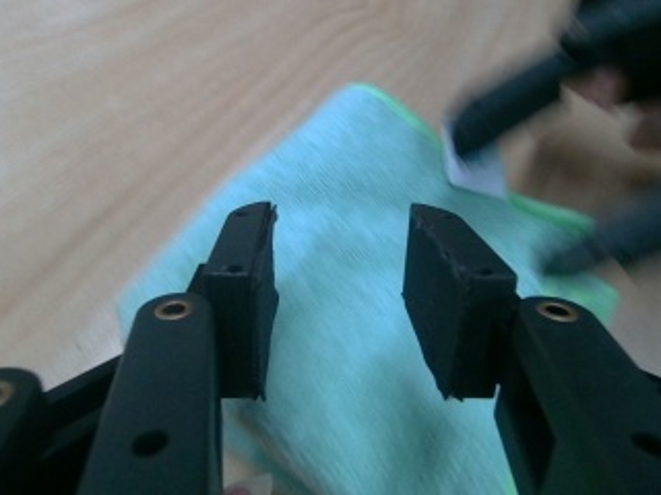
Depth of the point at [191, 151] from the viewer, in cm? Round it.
18

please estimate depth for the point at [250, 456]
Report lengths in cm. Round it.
12

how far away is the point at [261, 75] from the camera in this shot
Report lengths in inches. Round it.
8

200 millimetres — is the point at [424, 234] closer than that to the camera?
Yes

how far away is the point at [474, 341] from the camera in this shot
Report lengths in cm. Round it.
8

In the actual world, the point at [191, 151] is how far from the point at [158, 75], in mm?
50

